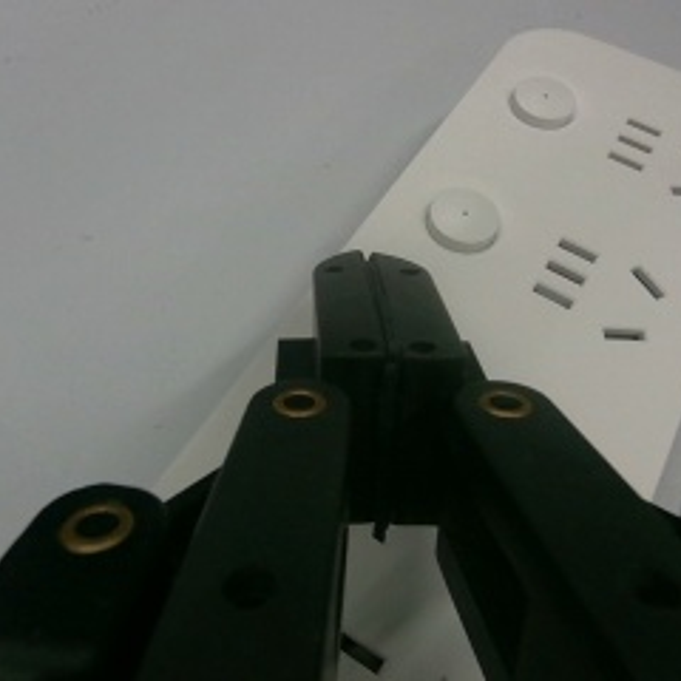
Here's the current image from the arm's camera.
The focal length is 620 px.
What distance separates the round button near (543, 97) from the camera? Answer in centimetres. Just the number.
14.0
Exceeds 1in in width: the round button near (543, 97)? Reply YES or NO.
NO
